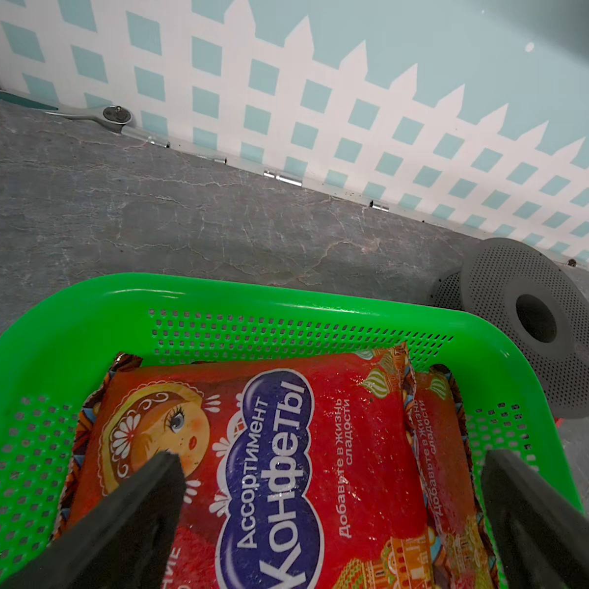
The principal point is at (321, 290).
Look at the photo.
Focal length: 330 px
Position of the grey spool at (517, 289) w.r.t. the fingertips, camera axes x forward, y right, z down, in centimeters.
(27.7, 21.5, -4.7)

